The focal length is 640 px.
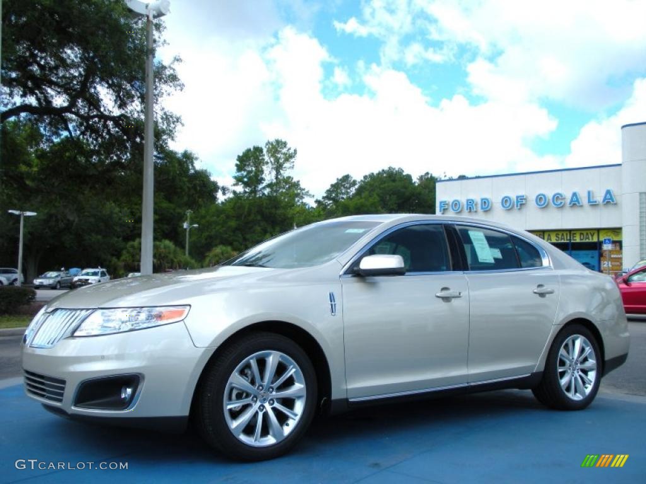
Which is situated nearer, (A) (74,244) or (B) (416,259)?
(B) (416,259)

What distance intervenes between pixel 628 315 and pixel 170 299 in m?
16.0

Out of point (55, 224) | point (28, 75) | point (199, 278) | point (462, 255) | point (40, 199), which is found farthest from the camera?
point (55, 224)

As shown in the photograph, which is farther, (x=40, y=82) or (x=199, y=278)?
(x=40, y=82)

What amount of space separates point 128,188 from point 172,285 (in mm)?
16043

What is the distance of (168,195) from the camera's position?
1936 centimetres

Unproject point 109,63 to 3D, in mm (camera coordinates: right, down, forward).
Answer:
(-5182, -4325, 15508)

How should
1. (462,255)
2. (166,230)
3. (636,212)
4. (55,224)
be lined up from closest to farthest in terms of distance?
(462,255) < (636,212) < (55,224) < (166,230)

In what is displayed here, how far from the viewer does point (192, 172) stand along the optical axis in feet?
62.7

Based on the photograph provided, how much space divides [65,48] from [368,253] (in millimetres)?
13487

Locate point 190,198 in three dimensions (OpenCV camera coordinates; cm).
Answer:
(-399, -132, 1930)

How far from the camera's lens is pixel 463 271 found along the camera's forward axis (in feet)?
16.3

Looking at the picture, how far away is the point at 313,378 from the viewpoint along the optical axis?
13.4ft

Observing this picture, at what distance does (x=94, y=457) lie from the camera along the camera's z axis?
391 centimetres

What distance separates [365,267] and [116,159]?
52.3 feet

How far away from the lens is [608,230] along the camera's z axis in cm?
3028

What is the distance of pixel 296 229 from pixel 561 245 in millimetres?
28751

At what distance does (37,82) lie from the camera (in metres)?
16.6

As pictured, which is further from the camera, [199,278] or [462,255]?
[462,255]

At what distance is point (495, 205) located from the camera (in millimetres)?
33000

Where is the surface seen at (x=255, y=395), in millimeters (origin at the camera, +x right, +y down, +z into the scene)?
(-404, 923, 3840)

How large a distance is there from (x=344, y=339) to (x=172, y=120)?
15373mm

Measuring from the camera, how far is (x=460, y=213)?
3419 cm
